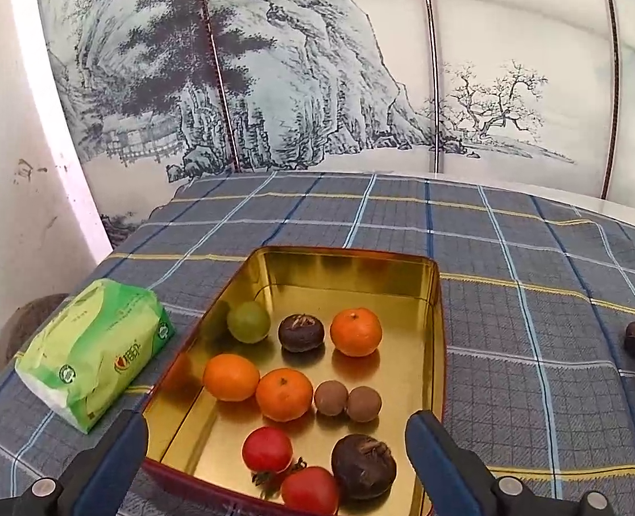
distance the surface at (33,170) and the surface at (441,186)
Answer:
1.060 metres
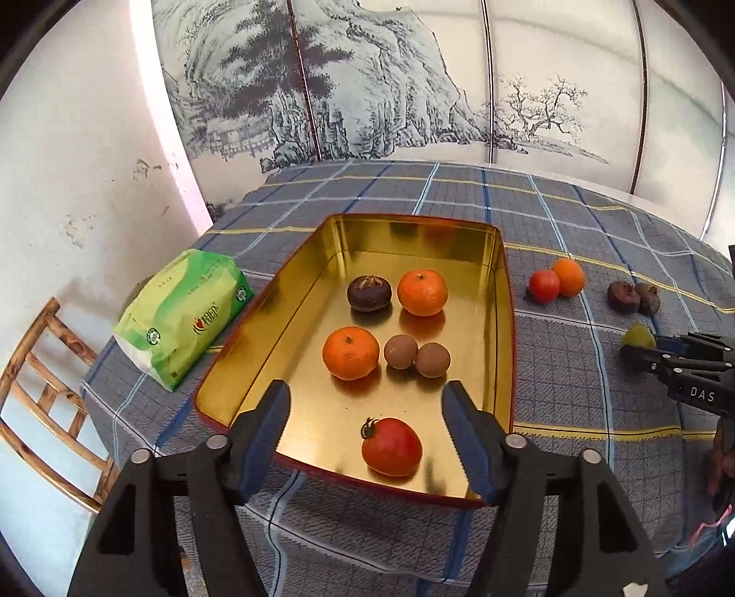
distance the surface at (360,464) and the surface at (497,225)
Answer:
0.330 metres
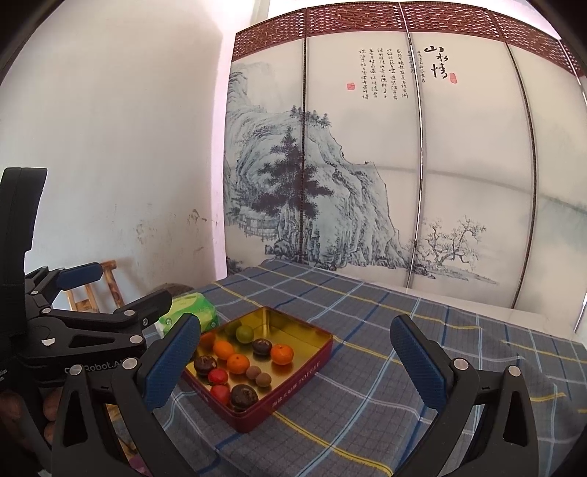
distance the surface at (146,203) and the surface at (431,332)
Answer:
1.219 metres
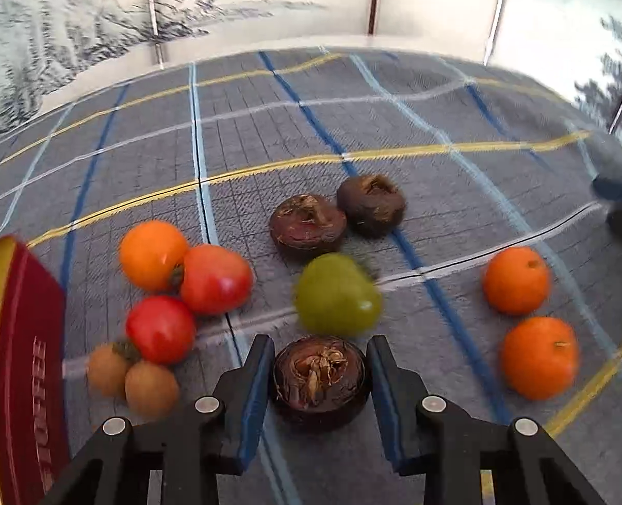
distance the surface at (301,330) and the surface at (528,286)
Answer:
0.115 metres
